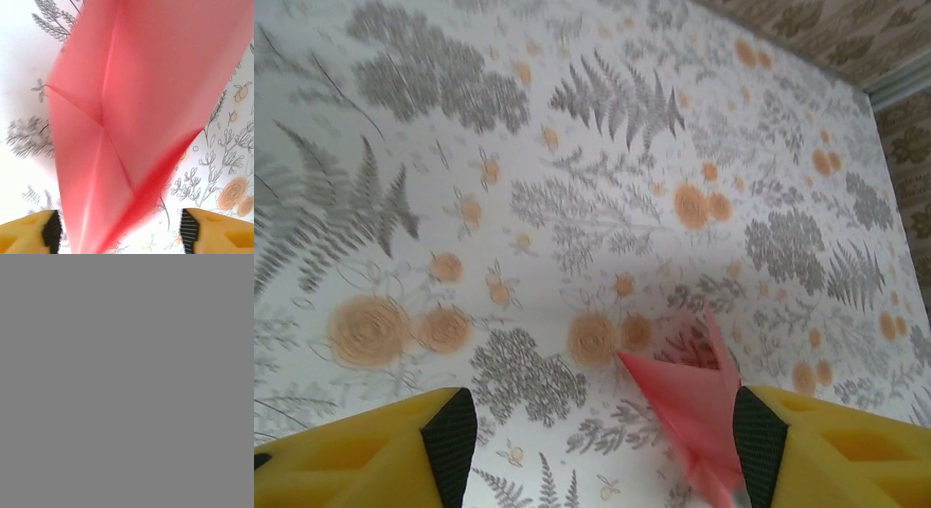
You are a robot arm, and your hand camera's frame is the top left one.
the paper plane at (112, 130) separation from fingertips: 2.1 inches
